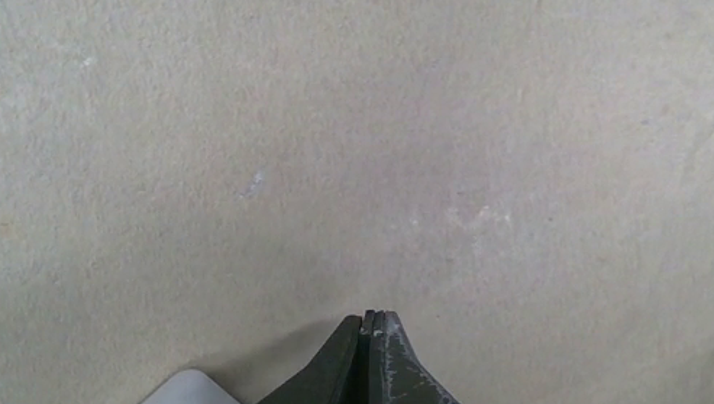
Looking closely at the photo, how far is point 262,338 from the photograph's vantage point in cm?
16.1

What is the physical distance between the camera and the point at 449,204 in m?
0.168

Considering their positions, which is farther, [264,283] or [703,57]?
[703,57]

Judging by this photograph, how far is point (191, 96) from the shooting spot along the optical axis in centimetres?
14.4

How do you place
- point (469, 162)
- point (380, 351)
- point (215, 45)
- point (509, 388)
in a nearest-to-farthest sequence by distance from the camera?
point (380, 351)
point (215, 45)
point (469, 162)
point (509, 388)

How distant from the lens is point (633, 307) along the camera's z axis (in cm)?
19.5

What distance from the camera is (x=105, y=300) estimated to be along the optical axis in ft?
0.486

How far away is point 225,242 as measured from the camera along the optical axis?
6.04 inches

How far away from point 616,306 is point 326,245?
99 mm

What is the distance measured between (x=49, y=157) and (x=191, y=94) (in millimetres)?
33

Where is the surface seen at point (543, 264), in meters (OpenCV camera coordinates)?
(0.056, 0.019, 0.181)

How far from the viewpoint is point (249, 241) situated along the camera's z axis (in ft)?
0.508

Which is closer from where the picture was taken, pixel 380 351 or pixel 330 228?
pixel 380 351

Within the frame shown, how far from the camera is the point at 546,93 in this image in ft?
0.557

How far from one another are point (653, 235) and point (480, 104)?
76 mm

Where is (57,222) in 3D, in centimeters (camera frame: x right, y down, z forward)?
(-6.6, 0.5, 14.2)

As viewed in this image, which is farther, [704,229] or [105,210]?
[704,229]

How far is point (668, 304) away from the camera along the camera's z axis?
0.200 metres

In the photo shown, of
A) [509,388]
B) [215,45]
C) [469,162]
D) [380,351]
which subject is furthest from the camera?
[509,388]

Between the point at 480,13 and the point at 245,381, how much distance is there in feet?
0.370

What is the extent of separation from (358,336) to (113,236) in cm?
6.1

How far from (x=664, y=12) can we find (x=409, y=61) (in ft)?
0.265

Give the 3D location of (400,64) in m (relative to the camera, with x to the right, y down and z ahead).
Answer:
(0.011, -0.034, 0.156)
